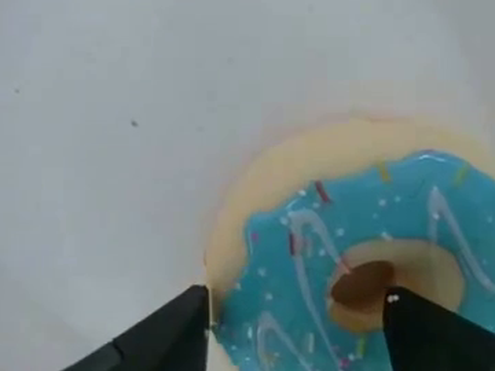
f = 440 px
Q: What would it take, sideways and vertically, for the arm to point at the blue-iced donut at <380, 301>?
A: right: 18 millimetres / up: 3 millimetres
Q: Depth estimate for the blue-iced donut at <380, 301>, please.
Options: 38 millimetres | 64 millimetres | 108 millimetres
A: 108 millimetres
